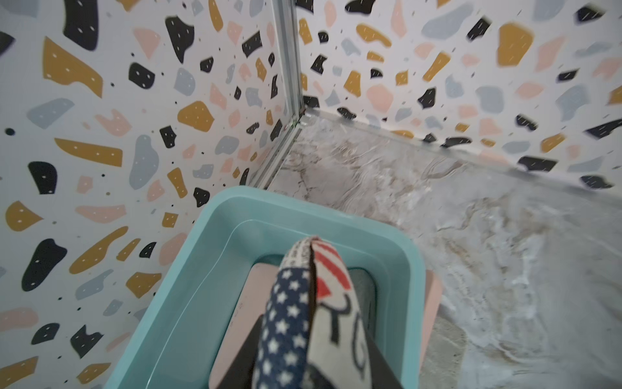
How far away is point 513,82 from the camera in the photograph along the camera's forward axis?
0.35m

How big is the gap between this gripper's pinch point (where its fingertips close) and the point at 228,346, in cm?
25.1

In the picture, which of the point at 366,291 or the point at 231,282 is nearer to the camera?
the point at 366,291

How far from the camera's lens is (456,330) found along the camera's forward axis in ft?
0.96

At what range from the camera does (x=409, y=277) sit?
19.3cm

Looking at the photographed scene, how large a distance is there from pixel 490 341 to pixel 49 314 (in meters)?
0.55

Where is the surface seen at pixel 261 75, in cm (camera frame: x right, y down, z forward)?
(-8.7, -22.6, 41.3)

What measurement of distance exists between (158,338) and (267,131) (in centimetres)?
40.5

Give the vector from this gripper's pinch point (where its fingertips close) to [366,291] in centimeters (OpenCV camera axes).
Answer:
(7.1, 4.9, 16.4)

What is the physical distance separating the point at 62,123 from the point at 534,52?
572 mm

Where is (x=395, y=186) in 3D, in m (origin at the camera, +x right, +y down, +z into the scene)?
(0.174, -0.029, 0.429)

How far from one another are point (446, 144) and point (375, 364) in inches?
20.92

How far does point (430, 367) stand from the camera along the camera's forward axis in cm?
27.4

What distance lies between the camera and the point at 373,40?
1.246ft

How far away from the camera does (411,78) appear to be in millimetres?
404

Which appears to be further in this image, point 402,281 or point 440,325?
point 440,325

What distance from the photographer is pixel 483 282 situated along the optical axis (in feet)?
1.13

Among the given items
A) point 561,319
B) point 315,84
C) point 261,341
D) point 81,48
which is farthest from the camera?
point 315,84

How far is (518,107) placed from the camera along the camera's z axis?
370mm

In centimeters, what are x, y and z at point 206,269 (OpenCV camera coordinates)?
(-11.8, 7.3, 25.5)

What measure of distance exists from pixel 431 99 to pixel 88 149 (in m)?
0.52

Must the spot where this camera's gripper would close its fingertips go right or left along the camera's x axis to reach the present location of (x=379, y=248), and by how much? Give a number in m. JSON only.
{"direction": "right", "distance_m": 0.075}

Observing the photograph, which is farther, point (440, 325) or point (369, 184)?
point (369, 184)

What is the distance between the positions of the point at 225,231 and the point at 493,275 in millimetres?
414

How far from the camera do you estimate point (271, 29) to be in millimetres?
392

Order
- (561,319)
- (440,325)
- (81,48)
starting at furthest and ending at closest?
(561,319), (440,325), (81,48)

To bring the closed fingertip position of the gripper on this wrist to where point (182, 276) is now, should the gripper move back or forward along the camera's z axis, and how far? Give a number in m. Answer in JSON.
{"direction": "forward", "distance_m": 0.122}
